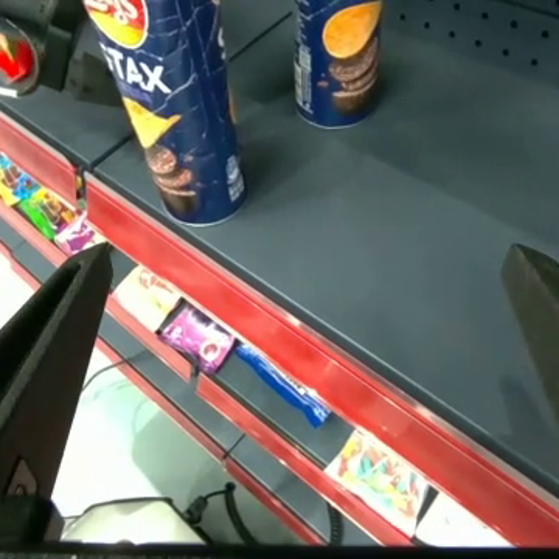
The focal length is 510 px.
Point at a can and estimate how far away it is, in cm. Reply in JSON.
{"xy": [337, 47], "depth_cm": 33.9}
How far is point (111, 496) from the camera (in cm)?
117.9
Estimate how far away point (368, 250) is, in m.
0.34
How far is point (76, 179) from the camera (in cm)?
41.7
